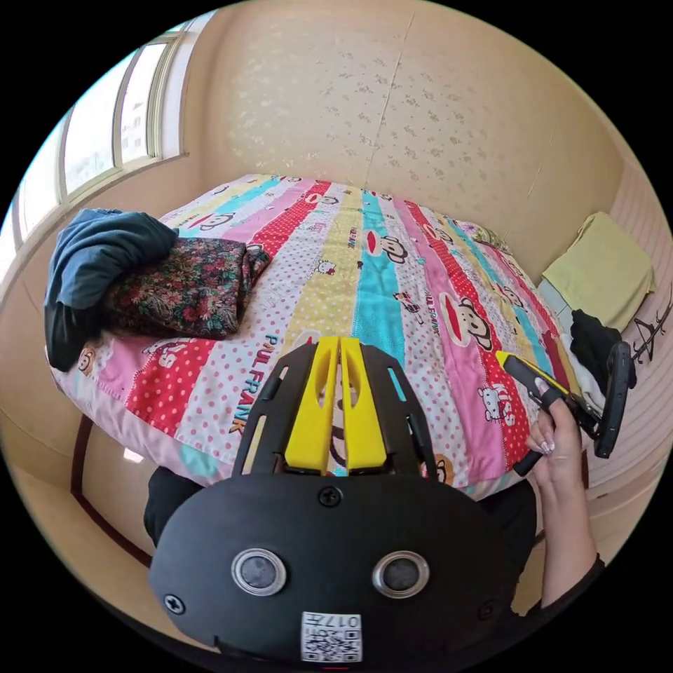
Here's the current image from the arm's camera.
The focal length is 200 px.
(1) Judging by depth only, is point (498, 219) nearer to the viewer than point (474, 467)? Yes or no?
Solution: No.
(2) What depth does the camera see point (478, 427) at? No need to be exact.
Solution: 29 cm.
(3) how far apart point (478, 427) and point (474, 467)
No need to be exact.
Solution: 8 cm.
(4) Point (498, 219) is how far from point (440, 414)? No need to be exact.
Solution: 179 cm.
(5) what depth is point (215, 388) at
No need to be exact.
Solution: 25 cm.
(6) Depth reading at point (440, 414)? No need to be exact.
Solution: 30 cm.
